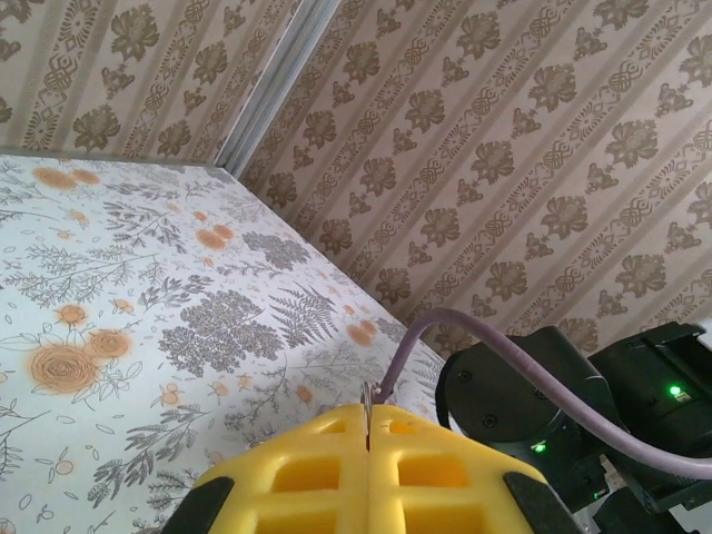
farthest of the point at (x=502, y=451) and the point at (x=13, y=382) = the point at (x=13, y=382)
depth reading for the point at (x=164, y=267) = 47 centimeters
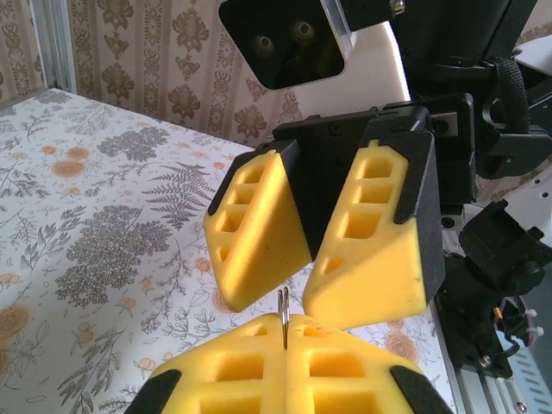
farthest of the point at (x=110, y=247) and the point at (x=205, y=26) = the point at (x=205, y=26)
depth reading for the point at (x=17, y=64) = 60 centimeters
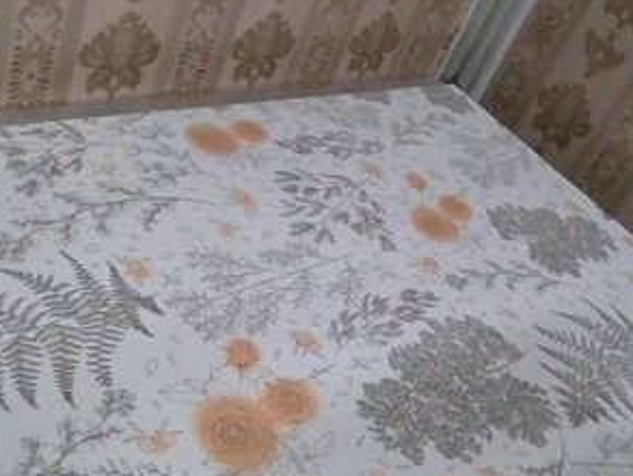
farthest of the point at (x=381, y=442) and the point at (x=618, y=65) = the point at (x=618, y=65)
depth reading for the point at (x=212, y=76) = 71 centimeters
